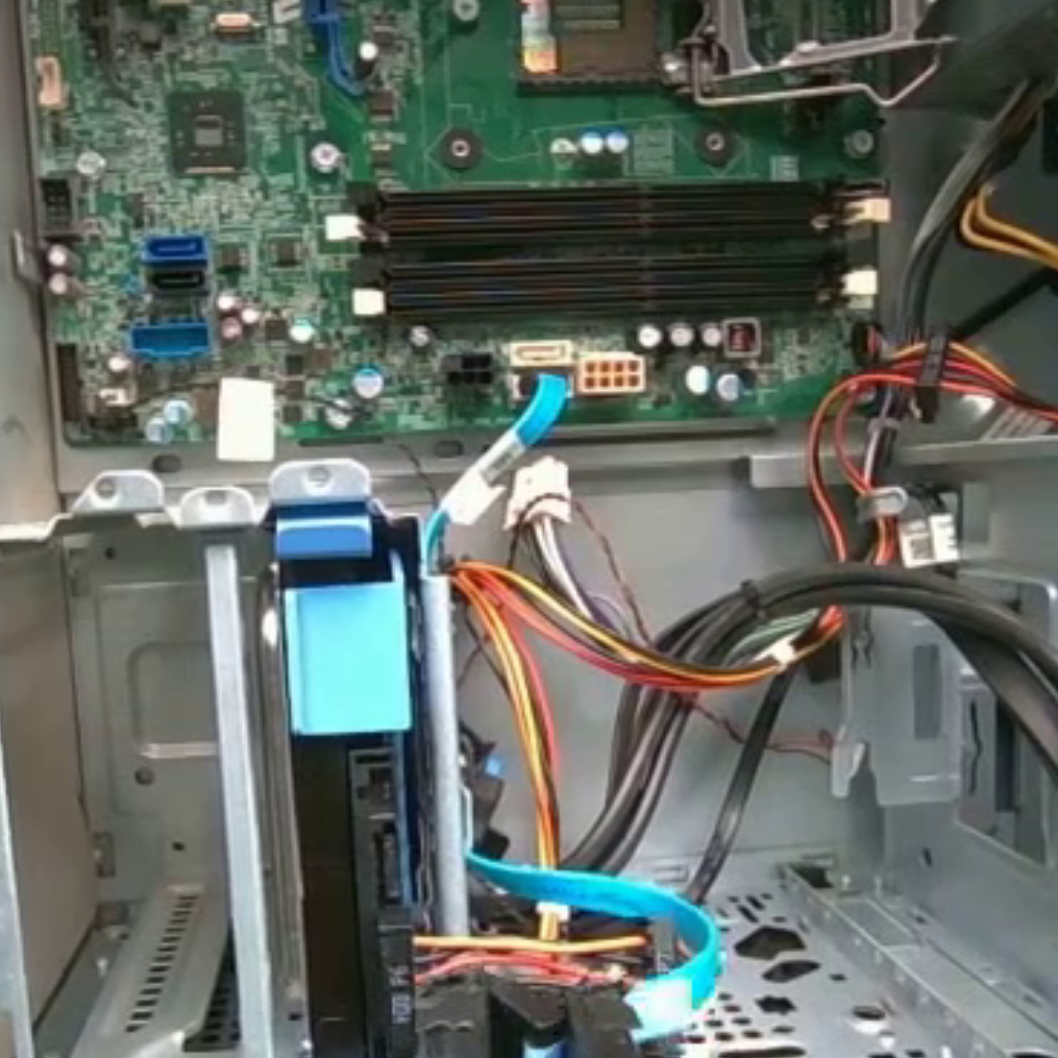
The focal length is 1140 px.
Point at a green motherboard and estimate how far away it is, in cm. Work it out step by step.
Pixel: (275, 93)
Edges: (41, 179), (874, 168)
Size in pixels = √((874 - 41)² + (179 - 168)²) = 833 px
Actual size ≈ 24.6 cm
Depth = focal length · actual size / size in pixels = 1140 · 24.6 / 833 = 33.7 cm
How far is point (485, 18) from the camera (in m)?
0.333
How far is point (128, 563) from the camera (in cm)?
35.6
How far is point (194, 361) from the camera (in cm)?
33.5
